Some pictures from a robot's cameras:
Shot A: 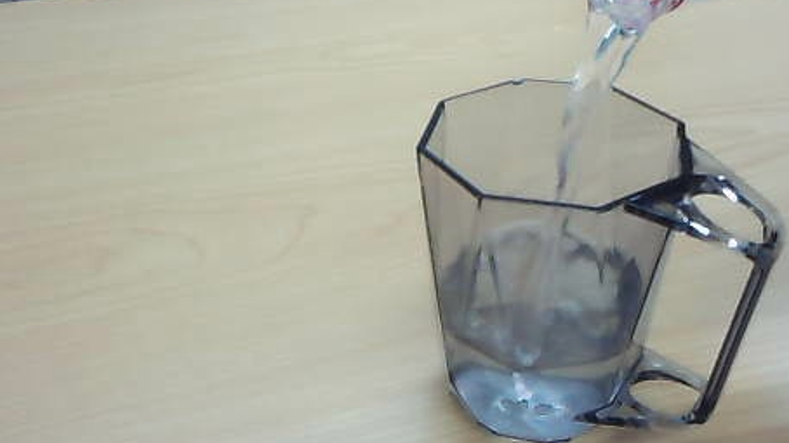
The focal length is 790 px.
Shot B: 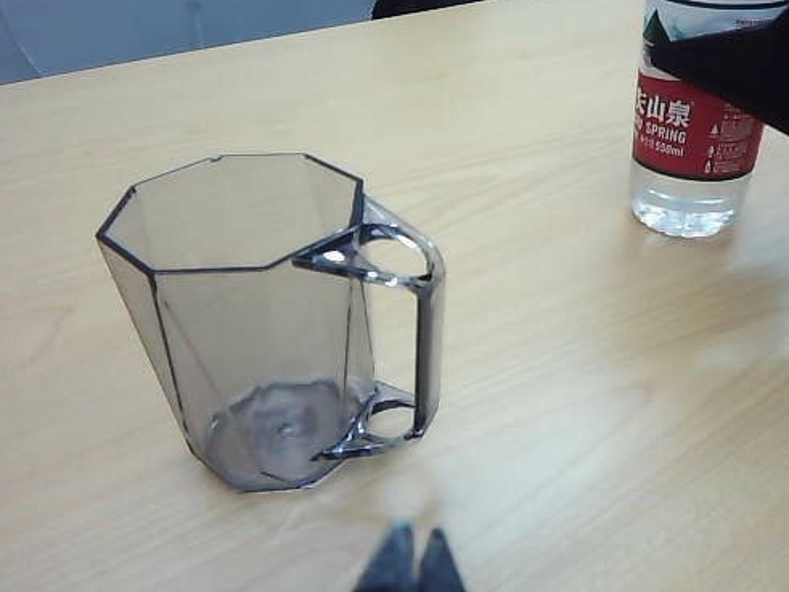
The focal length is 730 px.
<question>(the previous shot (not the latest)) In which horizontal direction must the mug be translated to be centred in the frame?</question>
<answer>left</answer>
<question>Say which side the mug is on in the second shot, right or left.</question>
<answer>left</answer>
